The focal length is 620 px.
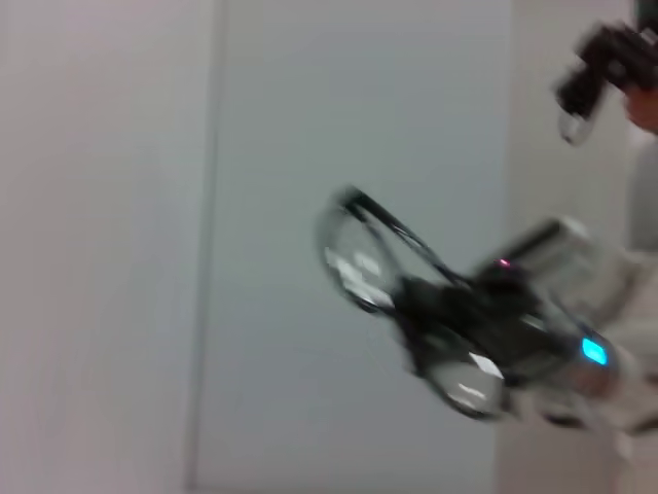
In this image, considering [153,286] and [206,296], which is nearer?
[153,286]

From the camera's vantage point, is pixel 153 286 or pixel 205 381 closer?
pixel 153 286

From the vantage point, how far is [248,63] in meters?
0.87

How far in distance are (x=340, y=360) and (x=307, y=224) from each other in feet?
0.61

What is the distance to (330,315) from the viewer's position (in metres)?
0.82

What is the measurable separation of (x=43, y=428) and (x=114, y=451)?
0.396ft

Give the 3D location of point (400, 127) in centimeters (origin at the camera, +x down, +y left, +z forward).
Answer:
(-16.3, -10.4, 83.2)

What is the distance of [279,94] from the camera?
0.86 m

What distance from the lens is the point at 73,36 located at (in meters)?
0.57

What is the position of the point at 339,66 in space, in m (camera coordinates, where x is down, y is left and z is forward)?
(-0.249, -0.024, 0.853)

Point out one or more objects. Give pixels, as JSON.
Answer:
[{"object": "black glasses", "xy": [411, 298]}]

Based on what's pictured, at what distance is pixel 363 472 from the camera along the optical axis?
2.613ft

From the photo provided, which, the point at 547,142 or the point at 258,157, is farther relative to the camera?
the point at 547,142

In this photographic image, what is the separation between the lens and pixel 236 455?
0.82 meters

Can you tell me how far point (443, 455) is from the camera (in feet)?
2.58

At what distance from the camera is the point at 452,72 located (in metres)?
0.83

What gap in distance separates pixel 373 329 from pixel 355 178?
0.20m

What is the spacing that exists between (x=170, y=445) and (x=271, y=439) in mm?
134
